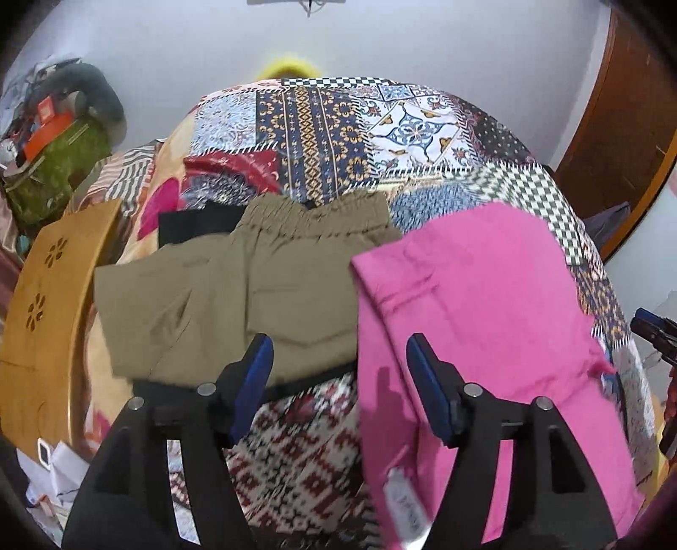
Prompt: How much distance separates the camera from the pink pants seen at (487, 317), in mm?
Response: 166 mm

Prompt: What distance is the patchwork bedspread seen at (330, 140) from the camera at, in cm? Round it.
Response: 40 cm

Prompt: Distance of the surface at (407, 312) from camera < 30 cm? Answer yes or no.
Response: yes

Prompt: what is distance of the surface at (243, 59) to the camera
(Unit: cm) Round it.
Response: 80 cm

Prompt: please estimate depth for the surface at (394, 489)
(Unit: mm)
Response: 121 mm

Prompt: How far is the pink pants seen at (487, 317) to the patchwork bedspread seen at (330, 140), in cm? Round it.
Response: 37 cm

